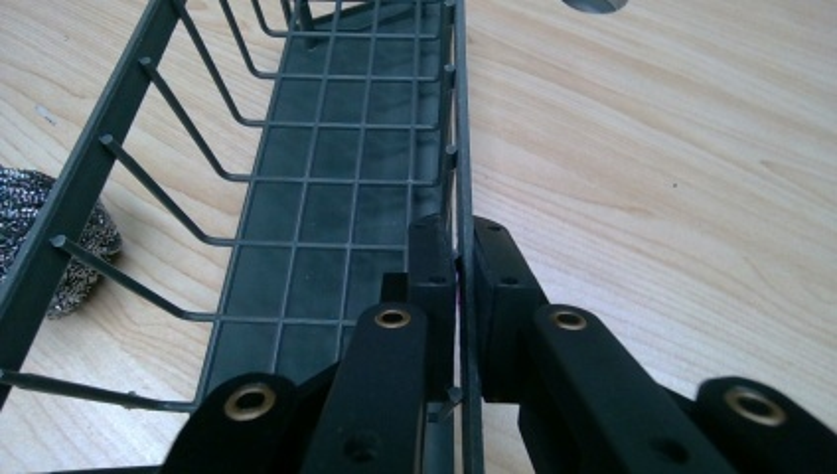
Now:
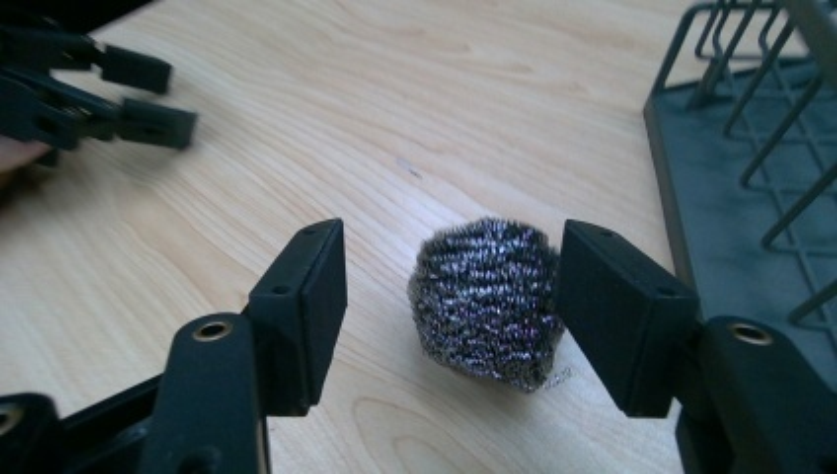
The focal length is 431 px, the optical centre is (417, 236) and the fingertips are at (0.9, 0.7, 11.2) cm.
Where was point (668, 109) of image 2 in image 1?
[295, 49]
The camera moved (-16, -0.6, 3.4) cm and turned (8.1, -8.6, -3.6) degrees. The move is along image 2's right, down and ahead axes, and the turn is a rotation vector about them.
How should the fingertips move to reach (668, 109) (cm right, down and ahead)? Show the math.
In image 1: (295, 49)
Lens distortion: small
Corrected for the turn = (295, 49) rotated by (-8.1, 8.6, 3.6) degrees = (376, 117)
Parallax in x = 376 - 668 = -292 px
Pixels from centre = 376 - 417 = -41 px
Depth = (focal length * move right - pixels from centre * move ahead) / parallax = (431 * (-16) - (-41) * 3.4) / (-292) = (-6896 - (-139.4)) / (-292) = -6756.6 / (-292) = 23.1 cm
Right of the camera = (x - centre x) * depth / focal length = (668 - 417) * 23.1 / 431 = 13.5 cm
Down from the camera = (y - centre y) * depth / focal length = (109 - 236) * 23.1 / 431 = -6.8 cm
Offset = (right, down, depth) - fingertips = (13.5, -6.8, 23.1) - (0.9, 0.7, 11.2) = (12.6, -7.5, 11.9) cm
Is that point where the fingertips would close? no
